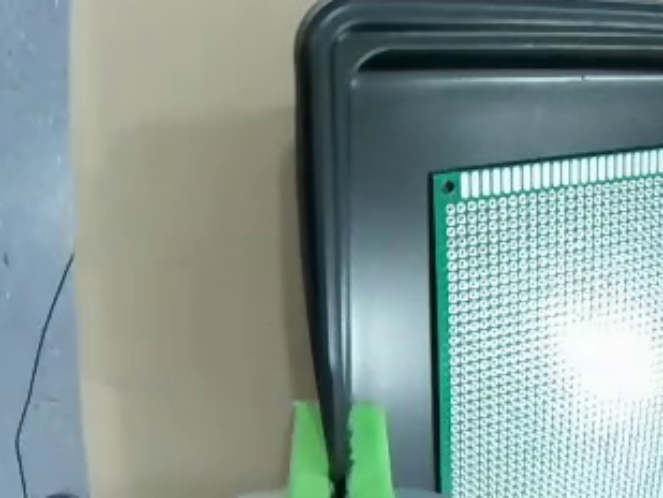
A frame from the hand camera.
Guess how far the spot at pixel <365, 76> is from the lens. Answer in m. In camera coordinates, the spot at pixel <365, 76> has a depth of 0.146 m.
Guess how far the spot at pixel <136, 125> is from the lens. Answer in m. In camera coordinates, the spot at pixel <136, 125> has a depth of 0.154 m.
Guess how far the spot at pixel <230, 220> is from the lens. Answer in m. In camera coordinates, the spot at pixel <230, 220> has a depth of 0.165 m.
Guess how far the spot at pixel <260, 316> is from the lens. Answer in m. In camera coordinates, the spot at pixel <260, 316> has a depth of 0.173 m.
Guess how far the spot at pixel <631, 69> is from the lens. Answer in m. In camera coordinates, the spot at pixel <631, 69> has a depth of 0.157 m.
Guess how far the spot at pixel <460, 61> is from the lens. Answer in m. In camera coordinates, the spot at pixel <460, 61> has a depth of 0.145 m.
